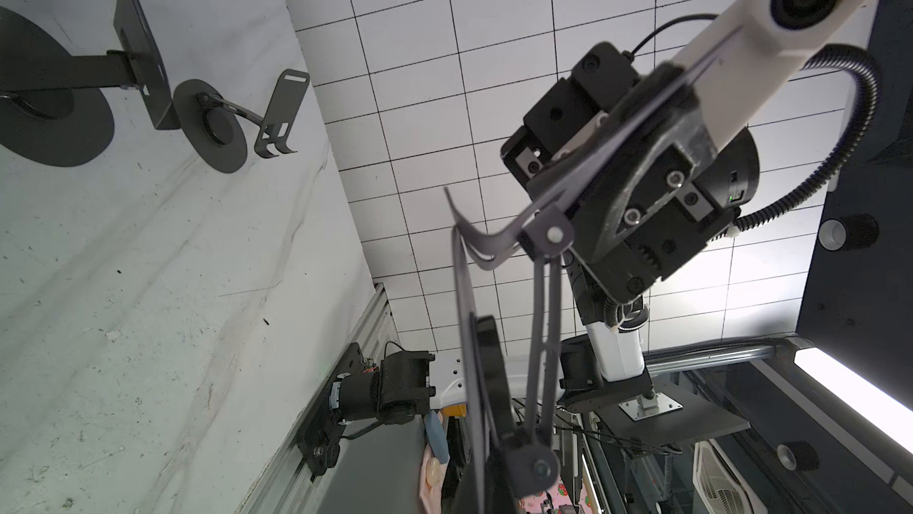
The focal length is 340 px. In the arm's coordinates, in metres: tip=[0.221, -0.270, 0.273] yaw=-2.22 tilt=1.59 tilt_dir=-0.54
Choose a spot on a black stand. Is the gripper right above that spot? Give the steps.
Black stand: pixel (208, 113)
Where the gripper would land: (470, 474)
Error right in the picture ≈ -0.164 m
Error up in the picture ≈ 0.307 m
Picture right, in the arm's axes = (cos(yaw), sin(yaw)) = (cos(-2.22), sin(-2.22)) = (-0.605, -0.797)
Picture up, in the arm's axes = (-sin(yaw), cos(yaw)) = (0.797, -0.605)
Move = error right × picture right + error up × picture up = -0.164 × (-0.605, -0.797) + 0.307 × (0.797, -0.605) = (0.344, -0.055) m
Target = tip + move = (0.221, -0.270) + (0.344, -0.055) = (0.565, -0.325) m
Length of the move = √(0.344² + (-0.055)²) = 0.348 m
Lined up (within 0.02 m)? 0.348 ≥ 0.02, so no
